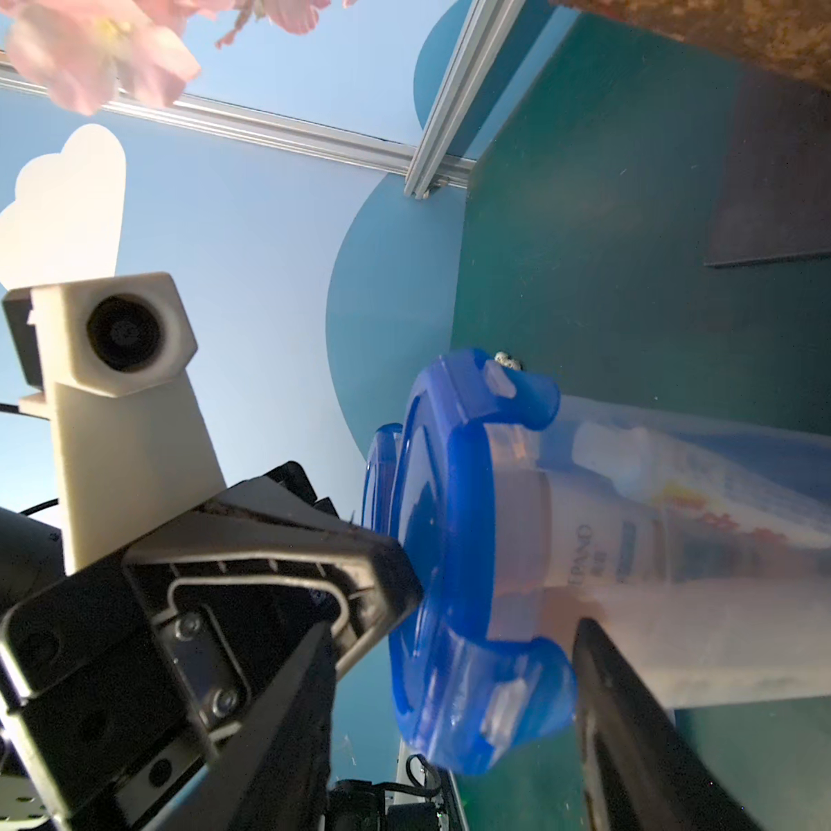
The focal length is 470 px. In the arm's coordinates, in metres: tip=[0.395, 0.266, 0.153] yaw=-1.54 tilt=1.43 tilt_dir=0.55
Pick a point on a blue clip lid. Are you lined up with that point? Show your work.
Blue clip lid: at (446, 547)
Going straight down, the gripper lands at: (693, 664)
Error right in the picture ≈ 0.011 m (measured parallel to the ground, though from here the point appears left of the landing spot)
Error up in the picture ≈ 0.018 m
Picture right, in the arm's axes = (cos(yaw), sin(yaw)) = (cos(-1.54), sin(-1.54)) = (0.031, -1.000)
Picture up, in the arm's axes = (-sin(yaw), cos(yaw)) = (1.000, 0.031)
Move = error right × picture right + error up × picture up = 0.011 × (0.031, -1.000) + 0.018 × (1.000, 0.031) = (0.018, -0.010) m
Goal = tip + move = (0.395, 0.266) + (0.018, -0.010) = (0.413, 0.256) m
Length of the move = √(0.018² + (-0.010)²) = 0.021 m
Lined up (within 0.02 m)? 0.021 ≥ 0.02, so no
